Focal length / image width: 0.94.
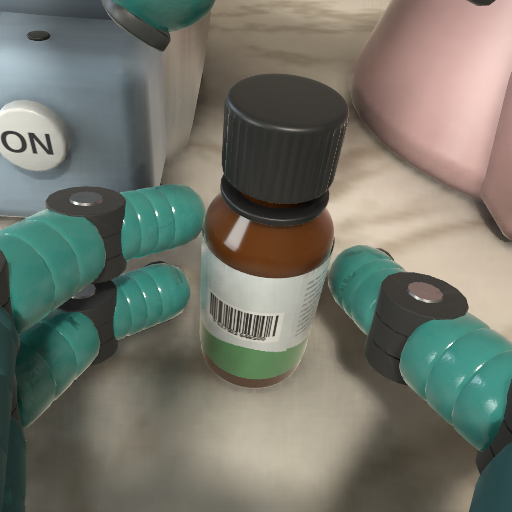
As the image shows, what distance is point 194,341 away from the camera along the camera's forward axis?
0.442 ft

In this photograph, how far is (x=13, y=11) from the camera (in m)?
0.143

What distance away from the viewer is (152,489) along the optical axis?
0.346 ft

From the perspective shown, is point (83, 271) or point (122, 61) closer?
point (83, 271)

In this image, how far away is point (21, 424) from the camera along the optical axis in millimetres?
92

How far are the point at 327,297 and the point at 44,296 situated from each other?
9.0cm

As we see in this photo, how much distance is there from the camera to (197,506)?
10.4 cm

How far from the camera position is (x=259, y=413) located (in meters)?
0.121

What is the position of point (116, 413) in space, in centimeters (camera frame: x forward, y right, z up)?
(11.7, -3.4, -3.8)

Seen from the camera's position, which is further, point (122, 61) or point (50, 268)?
point (122, 61)

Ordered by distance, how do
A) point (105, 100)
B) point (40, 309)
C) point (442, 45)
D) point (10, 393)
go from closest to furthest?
1. point (10, 393)
2. point (40, 309)
3. point (105, 100)
4. point (442, 45)

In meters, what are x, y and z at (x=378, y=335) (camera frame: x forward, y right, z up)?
(0.105, 0.027, -0.017)

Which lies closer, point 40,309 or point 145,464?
point 40,309

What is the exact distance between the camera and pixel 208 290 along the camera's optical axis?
4.23 inches

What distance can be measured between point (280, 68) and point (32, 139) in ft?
0.588

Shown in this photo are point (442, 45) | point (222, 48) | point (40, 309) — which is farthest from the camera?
point (222, 48)

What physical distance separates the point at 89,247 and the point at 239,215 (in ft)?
0.097

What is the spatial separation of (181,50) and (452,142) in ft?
0.362

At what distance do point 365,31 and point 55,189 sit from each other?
0.269 m

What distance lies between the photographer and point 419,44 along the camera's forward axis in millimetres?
203

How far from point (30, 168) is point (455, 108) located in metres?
0.156

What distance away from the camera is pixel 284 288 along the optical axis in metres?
0.098

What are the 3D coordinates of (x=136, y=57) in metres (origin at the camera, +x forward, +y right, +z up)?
(0.133, -0.033, 0.054)
